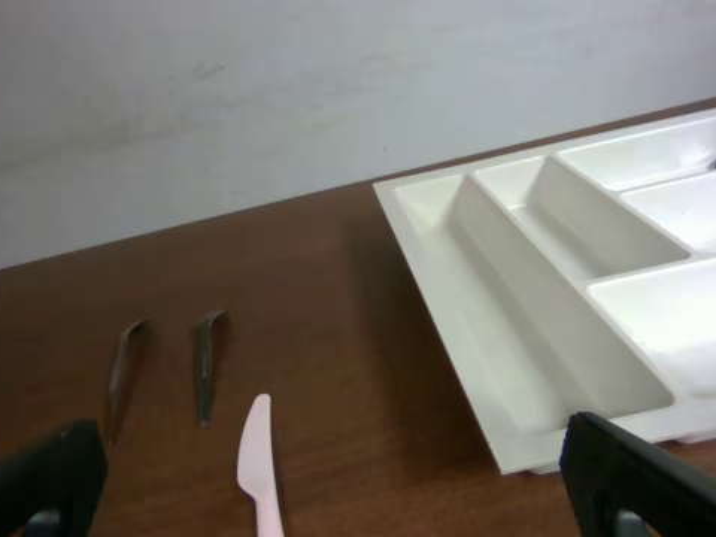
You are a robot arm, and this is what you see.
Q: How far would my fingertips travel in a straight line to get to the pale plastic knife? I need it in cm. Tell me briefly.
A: The gap is 21.9 centimetres.
